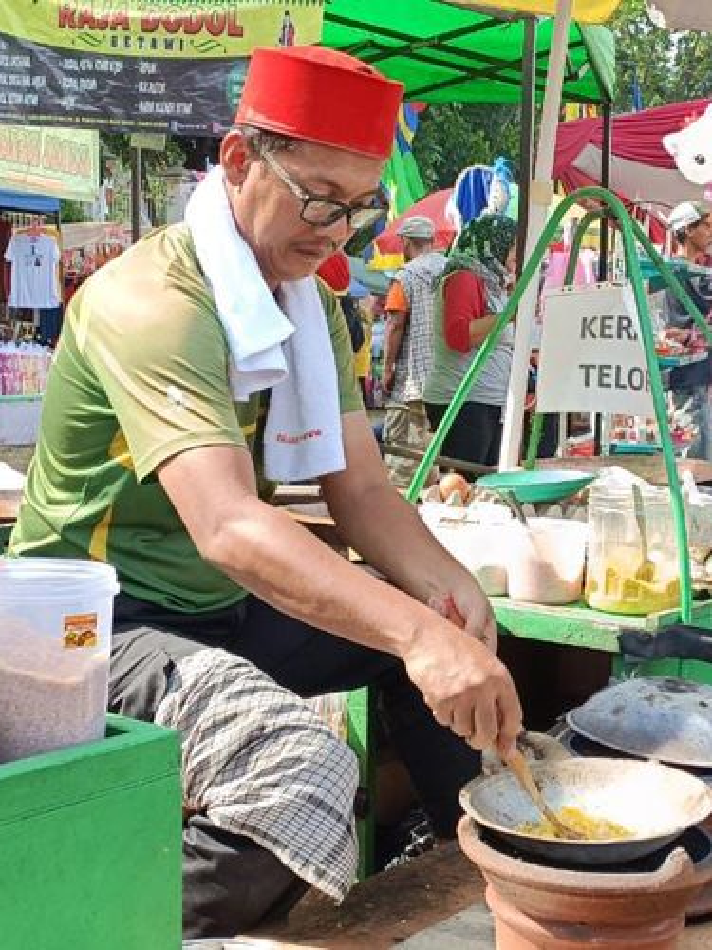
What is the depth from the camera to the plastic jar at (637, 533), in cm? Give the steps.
Edge pixels: (628, 473), (628, 615)
True size across the view ≈ 27.6 cm
Apparent size = 615 - 473 = 142 px
Focal length ≈ 1350 px
Depth = focal length · true size / apparent size = 1350 · 27.6 / 142 = 262.4 cm
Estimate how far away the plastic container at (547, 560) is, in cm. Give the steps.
Edge pixels: (547, 516), (547, 605)
True size across the view ≈ 17.6 cm
Apparent size = 605 - 516 = 89 px
Depth = focal length · true size / apparent size = 1350 · 17.6 / 89 = 267.0 cm
